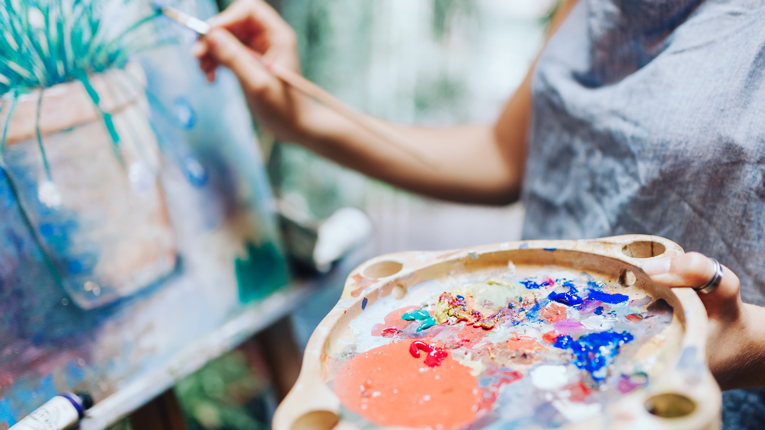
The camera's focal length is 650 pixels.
### Camera distance of the paintbrush at column 311, row 91 (centimetres)? Round it. Just the number.
53

